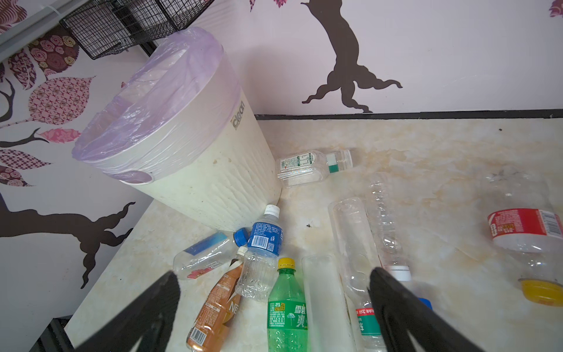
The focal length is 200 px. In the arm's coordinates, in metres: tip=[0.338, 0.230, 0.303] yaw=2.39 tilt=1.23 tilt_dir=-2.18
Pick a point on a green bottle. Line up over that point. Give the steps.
Green bottle: pixel (288, 338)
Spot straight below the gripper: (339, 327)
Error right in the image ≈ -0.070 m
Error up in the image ≈ -0.008 m
Image right, in the arm's axes = (cos(yaw), sin(yaw)) = (cos(2.39), sin(2.39)) = (-0.731, 0.683)
Image up, in the arm's axes = (-sin(yaw), cos(yaw)) = (-0.683, -0.731)
Move = error right × image right + error up × image up = -0.070 × (-0.731, 0.683) + (-0.008) × (-0.683, -0.731) = (0.057, -0.042) m
Goal = tip + move = (0.338, 0.230) + (0.057, -0.042) = (0.395, 0.188) m
Length of the move = √(0.057² + (-0.042)²) = 0.071 m
Lined up before the move (within 0.02 m)? 0.071 ≥ 0.02, so no
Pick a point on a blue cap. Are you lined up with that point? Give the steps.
Blue cap: pixel (241, 236)
Spot straight below the gripper: (339, 327)
Error right in the image ≈ -0.166 m
Error up in the image ≈ 0.148 m
Image right, in the arm's axes = (cos(yaw), sin(yaw)) = (cos(2.39), sin(2.39)) = (-0.731, 0.683)
Image up, in the arm's axes = (-sin(yaw), cos(yaw)) = (-0.683, -0.731)
Move = error right × image right + error up × image up = -0.166 × (-0.731, 0.683) + 0.148 × (-0.683, -0.731) = (0.020, -0.222) m
Goal = tip + move = (0.338, 0.230) + (0.020, -0.222) = (0.358, 0.008) m
Length of the move = √(0.020² + (-0.222)²) = 0.223 m
Lined up (within 0.02 m)? 0.223 ≥ 0.02, so no
